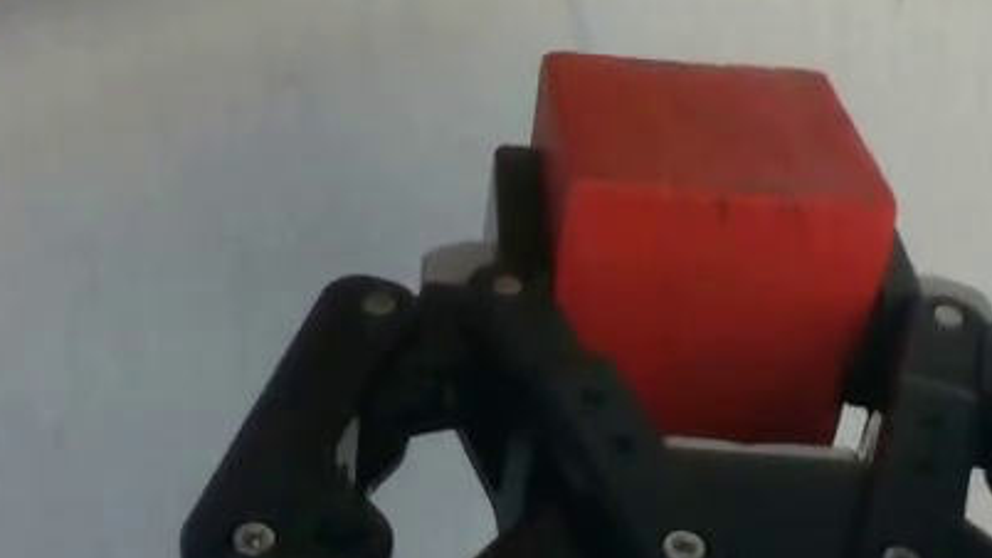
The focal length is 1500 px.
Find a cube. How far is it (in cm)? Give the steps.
Position in the image: (716, 250)
Endpoints: (554, 242), (889, 264)
Span in the image = √((889 - 554)² + (264 - 242)²) = 336 px
Physical span ≈ 4.2 cm
Distance = focal length · physical span / span in the image = 1500 · 4.2 / 336 = 18.8 cm
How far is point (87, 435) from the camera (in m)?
0.49
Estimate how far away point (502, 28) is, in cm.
42.8
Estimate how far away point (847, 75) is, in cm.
45.4
